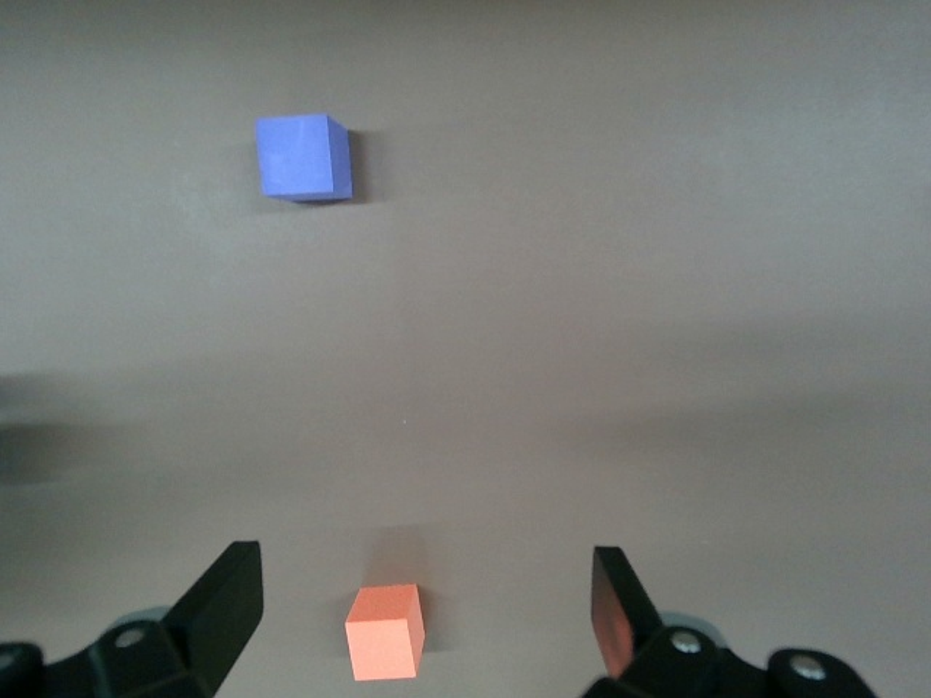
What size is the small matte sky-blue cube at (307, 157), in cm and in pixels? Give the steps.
True span ≈ 7.4 cm
Edges: (259, 160), (349, 155)
Apparent span = √((349 − 259)² + (160 − 155)²) = 90 px
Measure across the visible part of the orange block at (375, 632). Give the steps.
True span ≈ 7.8 cm
Edges: (347, 635), (424, 629)
Apparent span = √((424 − 347)² + (635 − 629)²) = 77 px
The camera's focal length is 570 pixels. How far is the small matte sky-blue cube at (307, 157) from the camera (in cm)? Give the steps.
Depth = focal length × true span ÷ apparent span = 570 × 7.4 ÷ 90 = 46.9 cm
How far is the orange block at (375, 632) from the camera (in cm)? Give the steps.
Depth = focal length × true span ÷ apparent span = 570 × 7.8 ÷ 77 = 57.7 cm
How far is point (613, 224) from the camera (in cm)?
50.3
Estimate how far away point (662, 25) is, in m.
0.47
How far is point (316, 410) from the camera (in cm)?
55.0
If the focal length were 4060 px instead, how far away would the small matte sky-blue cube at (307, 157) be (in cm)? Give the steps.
Depth = focal length × true span ÷ apparent span = 4060 × 7.4 ÷ 90 = 333.8 cm
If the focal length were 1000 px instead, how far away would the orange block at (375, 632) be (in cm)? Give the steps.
Depth = focal length × true span ÷ apparent span = 1000 × 7.8 ÷ 77 = 101.3 cm
